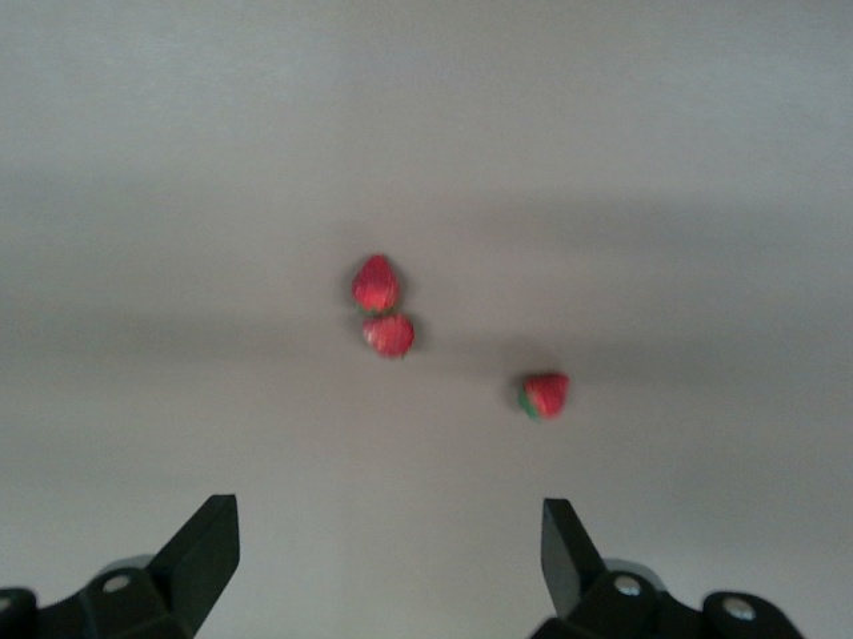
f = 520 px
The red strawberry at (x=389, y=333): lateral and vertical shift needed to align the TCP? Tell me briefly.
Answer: You'd go 1.4 cm to the left and 3.1 cm up.
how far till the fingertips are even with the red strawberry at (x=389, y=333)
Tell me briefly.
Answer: Approx. 18.6 cm.
